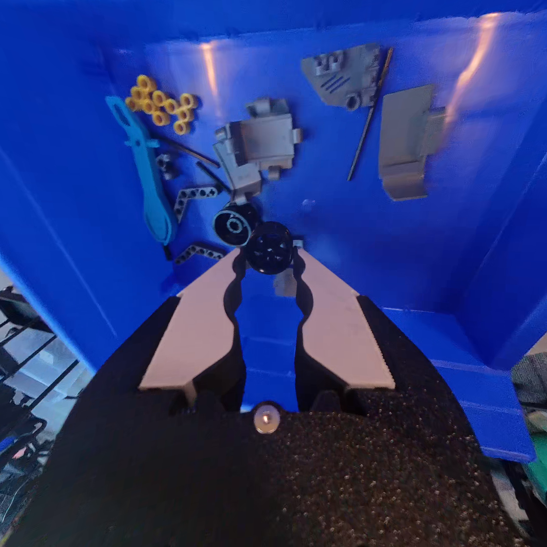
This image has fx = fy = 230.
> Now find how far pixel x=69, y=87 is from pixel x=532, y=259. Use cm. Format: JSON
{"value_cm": 27.8}
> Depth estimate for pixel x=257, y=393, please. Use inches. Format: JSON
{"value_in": 6.3}
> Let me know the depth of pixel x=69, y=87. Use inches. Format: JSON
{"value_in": 4.9}
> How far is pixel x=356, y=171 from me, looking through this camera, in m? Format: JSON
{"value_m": 0.150}
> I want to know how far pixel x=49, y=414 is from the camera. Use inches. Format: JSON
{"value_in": 109.0}
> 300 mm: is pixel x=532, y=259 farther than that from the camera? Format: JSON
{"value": false}
